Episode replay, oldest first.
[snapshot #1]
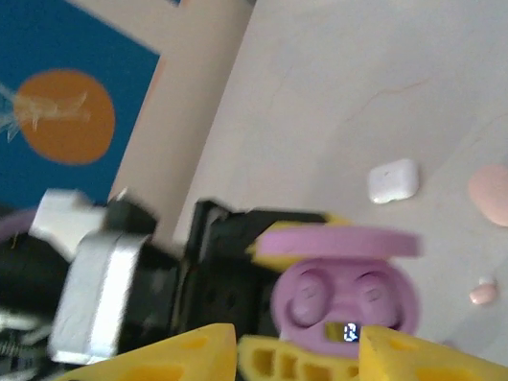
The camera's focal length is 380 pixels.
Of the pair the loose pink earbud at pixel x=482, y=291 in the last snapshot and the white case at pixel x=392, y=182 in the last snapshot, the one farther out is the white case.
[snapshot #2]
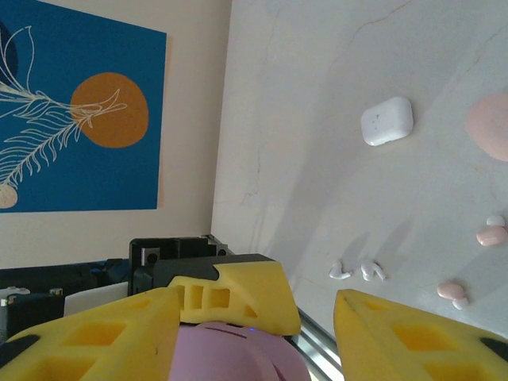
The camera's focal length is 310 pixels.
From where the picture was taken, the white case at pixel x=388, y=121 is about 33cm away.
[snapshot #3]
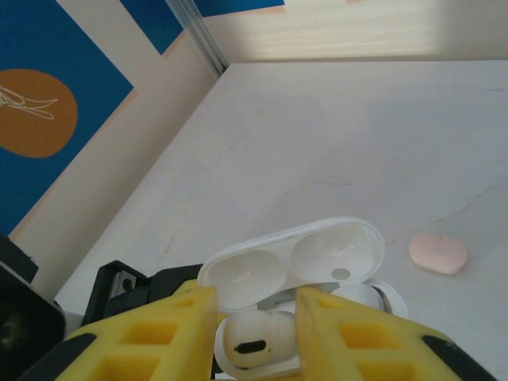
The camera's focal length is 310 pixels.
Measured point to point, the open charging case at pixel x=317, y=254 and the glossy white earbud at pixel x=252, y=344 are 3cm apart.
